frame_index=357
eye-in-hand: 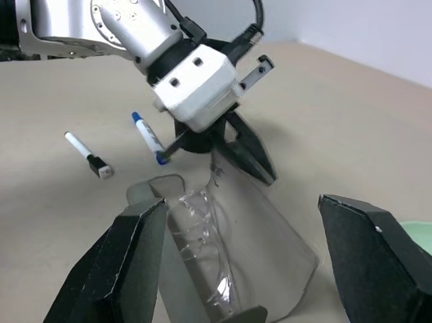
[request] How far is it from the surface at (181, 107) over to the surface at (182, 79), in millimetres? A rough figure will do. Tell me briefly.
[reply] 18 mm or so.
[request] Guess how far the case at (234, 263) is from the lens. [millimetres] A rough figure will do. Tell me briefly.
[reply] Maybe 235 mm.
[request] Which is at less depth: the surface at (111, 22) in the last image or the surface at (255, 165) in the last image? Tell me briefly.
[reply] Should be the surface at (111, 22) in the last image.
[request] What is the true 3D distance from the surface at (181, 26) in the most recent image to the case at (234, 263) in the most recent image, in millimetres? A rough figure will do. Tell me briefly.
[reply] Approximately 181 mm.
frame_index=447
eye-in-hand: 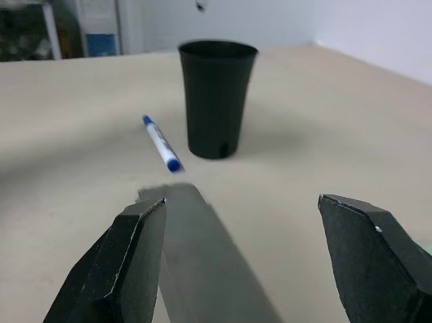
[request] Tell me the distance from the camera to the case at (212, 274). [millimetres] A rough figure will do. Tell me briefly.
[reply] 196 mm from the camera.
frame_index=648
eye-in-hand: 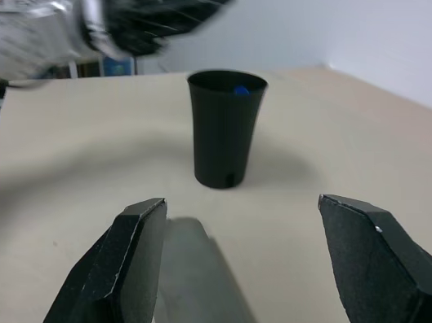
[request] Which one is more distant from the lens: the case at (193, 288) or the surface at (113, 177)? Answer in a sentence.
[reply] The surface at (113, 177) is more distant.
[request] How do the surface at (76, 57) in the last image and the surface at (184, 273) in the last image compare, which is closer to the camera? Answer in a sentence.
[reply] It's the surface at (184, 273) in the last image.
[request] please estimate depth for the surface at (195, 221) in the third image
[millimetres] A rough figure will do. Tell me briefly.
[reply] Depth: 290 mm.
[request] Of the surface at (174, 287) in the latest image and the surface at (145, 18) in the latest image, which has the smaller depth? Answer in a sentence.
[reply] The surface at (174, 287) in the latest image is the nearer one.
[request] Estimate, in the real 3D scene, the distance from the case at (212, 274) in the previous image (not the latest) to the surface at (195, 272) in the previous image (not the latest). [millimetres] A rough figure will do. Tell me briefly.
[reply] Estimated: 11 mm.
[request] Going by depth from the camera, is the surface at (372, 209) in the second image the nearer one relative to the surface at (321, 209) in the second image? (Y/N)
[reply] Y.
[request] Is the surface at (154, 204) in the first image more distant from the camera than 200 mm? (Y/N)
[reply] N.
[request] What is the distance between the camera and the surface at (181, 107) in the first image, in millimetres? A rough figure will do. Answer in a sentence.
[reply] Its depth is about 187 mm.
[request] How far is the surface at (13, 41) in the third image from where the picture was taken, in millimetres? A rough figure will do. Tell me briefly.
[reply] Roughly 272 mm from the viewpoint.
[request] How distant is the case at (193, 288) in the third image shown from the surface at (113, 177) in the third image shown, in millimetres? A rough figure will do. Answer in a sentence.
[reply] I get 176 mm.
